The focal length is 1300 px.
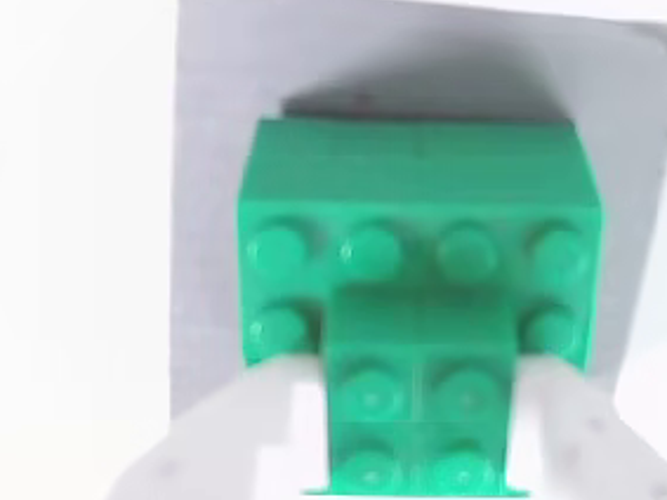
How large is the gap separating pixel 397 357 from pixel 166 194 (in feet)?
0.131

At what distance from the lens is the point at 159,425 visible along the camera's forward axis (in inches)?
5.98

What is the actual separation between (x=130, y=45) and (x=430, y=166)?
0.112 ft

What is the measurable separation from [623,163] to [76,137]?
57 mm

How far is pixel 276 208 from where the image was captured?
11.2 cm

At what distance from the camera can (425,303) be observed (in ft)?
0.370

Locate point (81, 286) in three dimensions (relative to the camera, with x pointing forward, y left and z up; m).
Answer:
(0.144, 0.029, -0.004)

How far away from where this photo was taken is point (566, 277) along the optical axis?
4.39 inches

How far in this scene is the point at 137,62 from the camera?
0.427ft

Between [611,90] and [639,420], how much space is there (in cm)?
4.1

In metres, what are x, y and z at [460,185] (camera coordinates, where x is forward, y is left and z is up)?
(0.114, -0.011, 0.006)

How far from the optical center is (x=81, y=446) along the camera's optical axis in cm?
15.5

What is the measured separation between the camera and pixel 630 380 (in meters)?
0.142

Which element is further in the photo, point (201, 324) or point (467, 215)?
point (201, 324)

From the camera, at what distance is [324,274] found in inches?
4.50

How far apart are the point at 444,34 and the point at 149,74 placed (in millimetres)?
30

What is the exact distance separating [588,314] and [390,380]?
0.021 m

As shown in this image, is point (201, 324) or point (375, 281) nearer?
point (375, 281)

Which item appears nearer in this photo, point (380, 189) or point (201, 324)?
point (380, 189)

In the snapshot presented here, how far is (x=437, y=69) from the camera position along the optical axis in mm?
127

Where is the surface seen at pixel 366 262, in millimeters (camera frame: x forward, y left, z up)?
(111, -3, -1)
